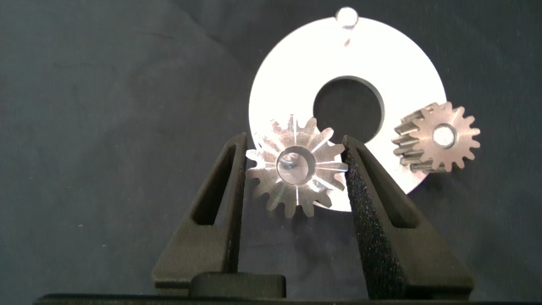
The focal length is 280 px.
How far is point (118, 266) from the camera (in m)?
0.188
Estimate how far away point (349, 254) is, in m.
0.189
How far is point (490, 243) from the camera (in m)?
0.189
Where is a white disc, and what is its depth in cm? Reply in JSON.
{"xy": [326, 52], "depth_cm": 18.8}
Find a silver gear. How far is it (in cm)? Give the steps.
Pixel: (296, 169)
Endpoints: (256, 166), (346, 166)
Apparent size = 346 - 256 = 90 px
Real size: about 3.6 cm
Depth = focal length * real size / apparent size = 280 * 3.6 / 90 = 11.2 cm
